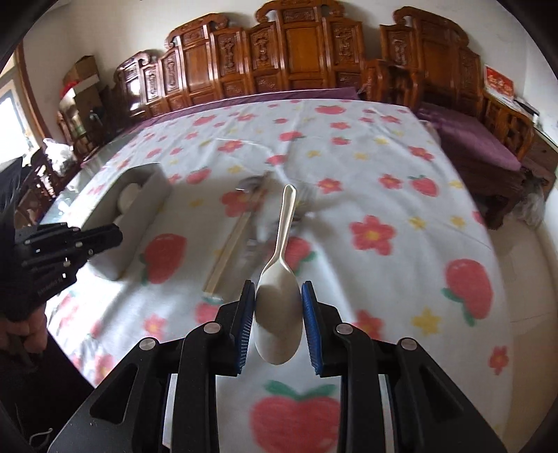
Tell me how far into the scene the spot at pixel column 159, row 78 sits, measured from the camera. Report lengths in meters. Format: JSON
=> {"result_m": 1.121}
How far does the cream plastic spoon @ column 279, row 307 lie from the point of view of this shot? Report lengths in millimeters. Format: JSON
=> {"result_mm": 111}
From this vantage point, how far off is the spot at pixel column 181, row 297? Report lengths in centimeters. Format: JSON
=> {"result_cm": 21.4}
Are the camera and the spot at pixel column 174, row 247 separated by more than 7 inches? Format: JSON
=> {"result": true}
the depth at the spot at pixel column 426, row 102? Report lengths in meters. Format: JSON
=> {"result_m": 0.796}
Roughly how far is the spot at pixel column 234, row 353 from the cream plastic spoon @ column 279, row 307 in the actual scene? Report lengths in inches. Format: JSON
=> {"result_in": 1.8}
